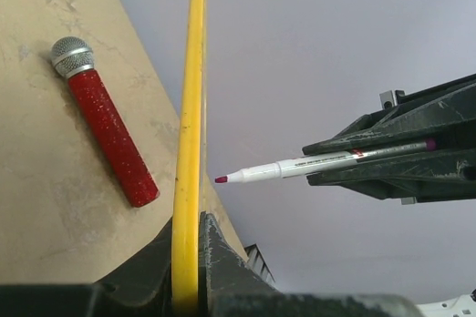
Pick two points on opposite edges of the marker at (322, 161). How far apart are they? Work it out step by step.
Actual size ≈ 12.3 cm
Endpoints: (215, 181), (435, 142)
Size in pixels = sqrt((435 - 215)^2 + (181 - 142)^2) = 223 px
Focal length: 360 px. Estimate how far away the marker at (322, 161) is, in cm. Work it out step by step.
Depth = focal length * actual size / size in pixels = 360 * 12.3 / 223 = 19.9 cm
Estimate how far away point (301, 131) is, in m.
0.697
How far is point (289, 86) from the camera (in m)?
0.683
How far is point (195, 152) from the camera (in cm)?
9.5
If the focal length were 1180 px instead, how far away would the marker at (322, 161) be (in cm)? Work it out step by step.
Depth = focal length * actual size / size in pixels = 1180 * 12.3 / 223 = 65.1 cm
